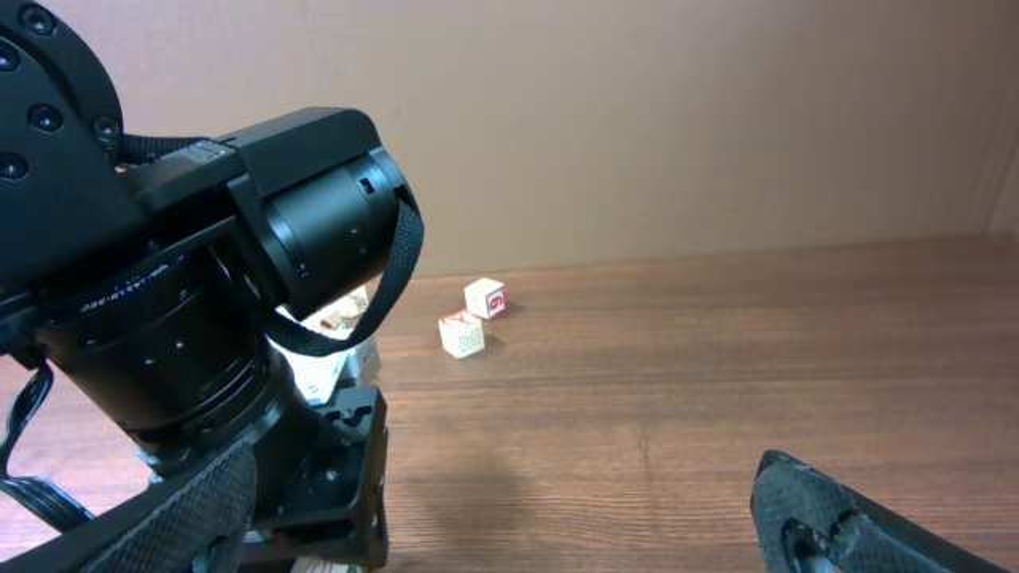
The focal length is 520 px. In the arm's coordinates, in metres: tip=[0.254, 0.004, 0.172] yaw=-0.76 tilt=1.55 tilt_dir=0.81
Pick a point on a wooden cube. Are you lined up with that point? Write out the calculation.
Wooden cube: pixel (462, 331)
Spot straight below the gripper: below the image
Gap right in the image ≈ -0.055 m
Gap up in the image ≈ 0.330 m
Image right, in the arm's axes = (cos(yaw), sin(yaw)) = (cos(-0.76), sin(-0.76)) = (0.725, -0.689)
Image up, in the arm's axes = (-sin(yaw), cos(yaw)) = (0.689, 0.725)
Move = gap right · image right + gap up · image up = -0.055 · (0.725, -0.689) + 0.330 · (0.689, 0.725) = (0.187, 0.277) m
New position = tip + move = (0.254, 0.004) + (0.187, 0.277) = (0.441, 0.281) m
Length of the move = √(0.187² + 0.277²) = 0.334 m
Lined up (within 0.02 m)? 0.334 ≥ 0.02, so no
